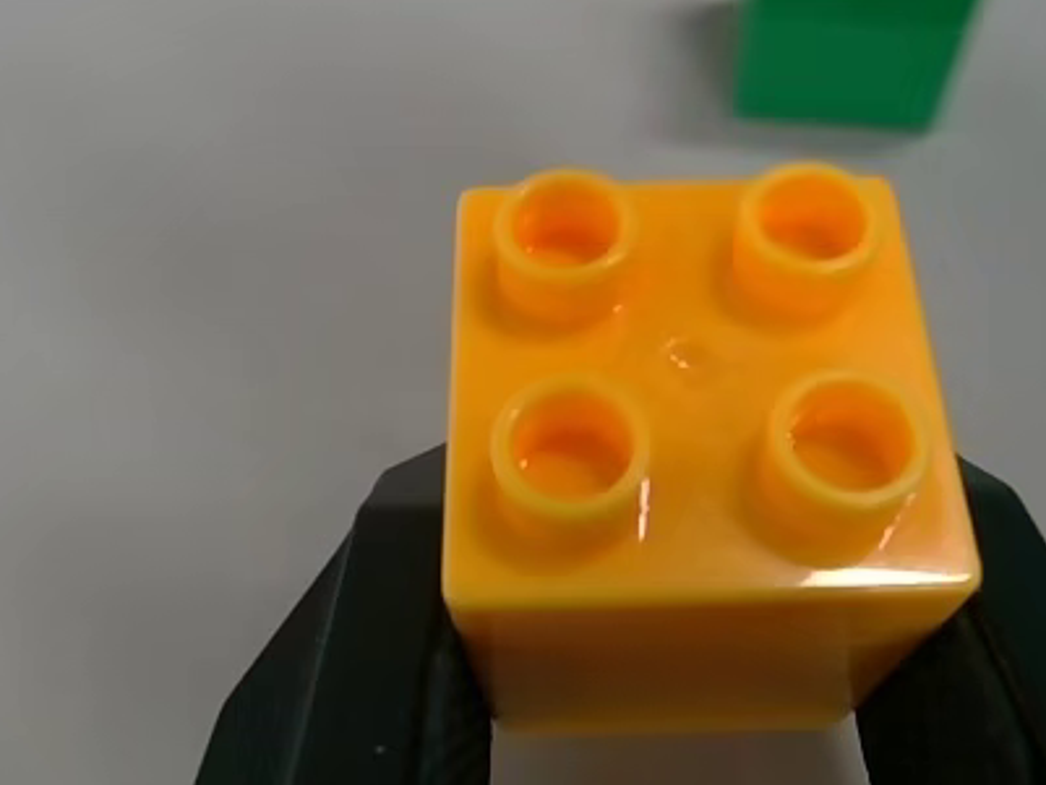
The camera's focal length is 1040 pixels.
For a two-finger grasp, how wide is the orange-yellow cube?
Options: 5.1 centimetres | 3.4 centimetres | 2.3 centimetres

3.4 centimetres

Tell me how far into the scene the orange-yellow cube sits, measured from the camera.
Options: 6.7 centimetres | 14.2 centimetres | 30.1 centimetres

6.7 centimetres

